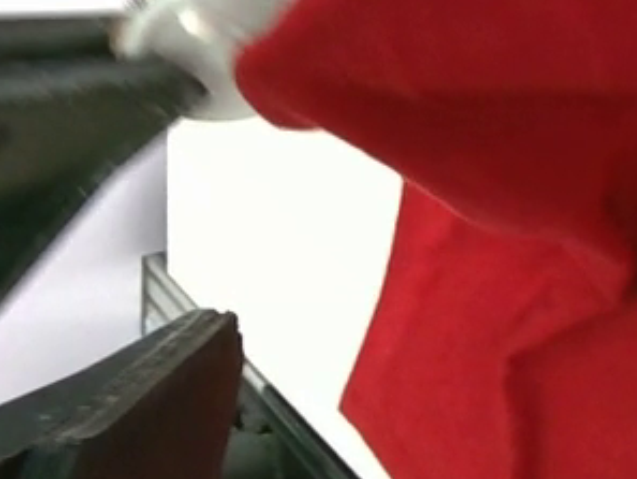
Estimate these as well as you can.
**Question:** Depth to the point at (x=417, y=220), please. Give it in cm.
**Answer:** ~44.9 centimeters

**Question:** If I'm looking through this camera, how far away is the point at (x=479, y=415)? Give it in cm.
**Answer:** ~42.4 centimeters

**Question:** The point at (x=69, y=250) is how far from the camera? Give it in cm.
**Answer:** ~82.2 centimeters

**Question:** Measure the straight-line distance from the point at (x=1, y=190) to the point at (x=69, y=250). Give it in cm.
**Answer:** ~66.8 centimeters

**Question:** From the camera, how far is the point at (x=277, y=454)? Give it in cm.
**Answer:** ~63.0 centimeters

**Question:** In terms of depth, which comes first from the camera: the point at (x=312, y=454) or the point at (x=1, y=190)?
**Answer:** the point at (x=1, y=190)

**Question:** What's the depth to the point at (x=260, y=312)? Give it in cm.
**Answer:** ~64.9 centimeters

